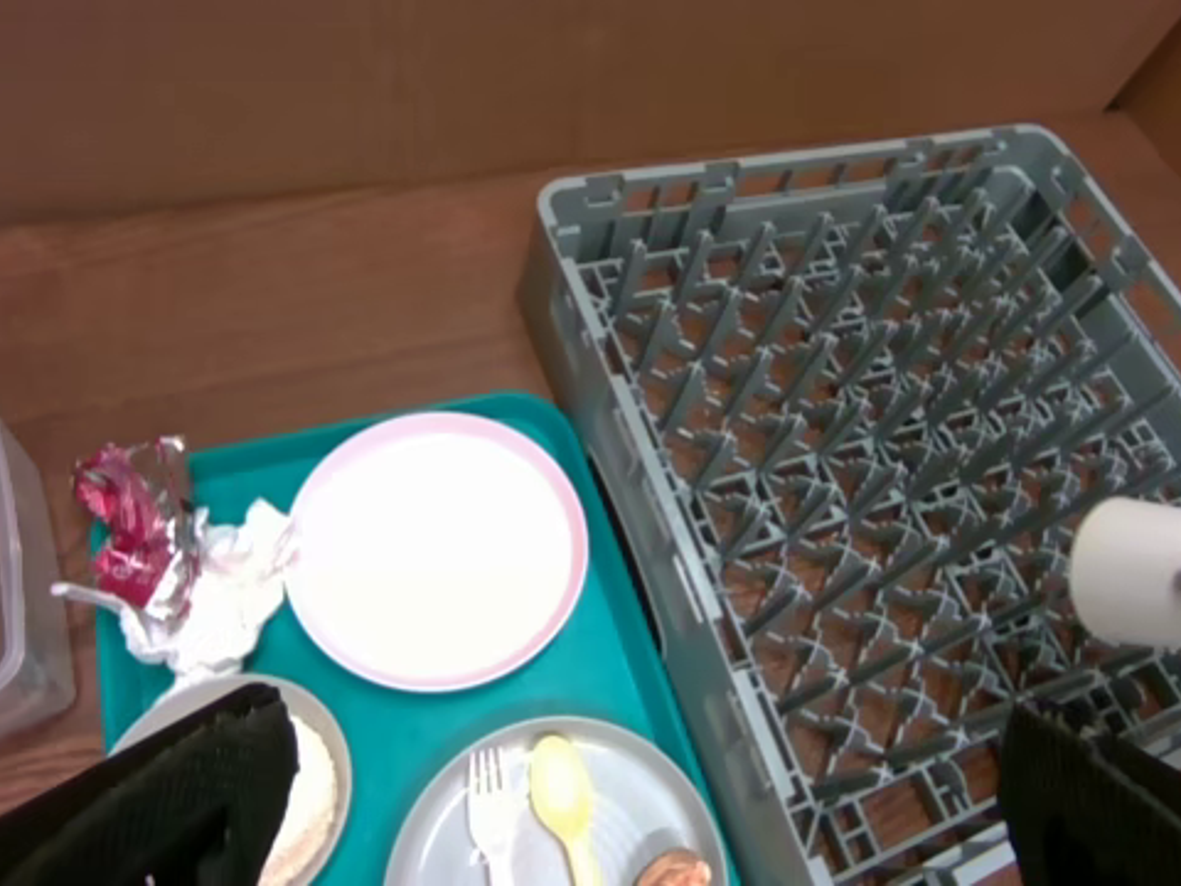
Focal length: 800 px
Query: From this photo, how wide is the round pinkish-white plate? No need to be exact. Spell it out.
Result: eighteen centimetres
